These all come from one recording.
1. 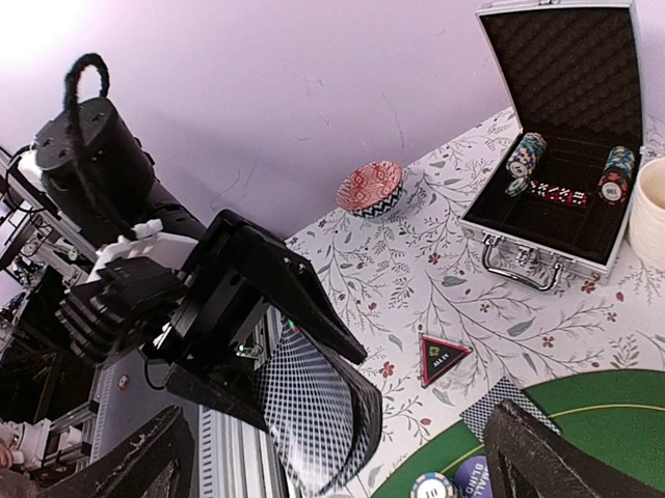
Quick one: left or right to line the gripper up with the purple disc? right
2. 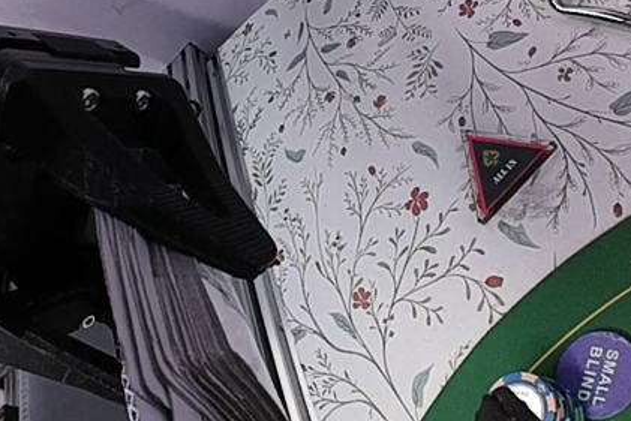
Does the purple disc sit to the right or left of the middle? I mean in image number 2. right
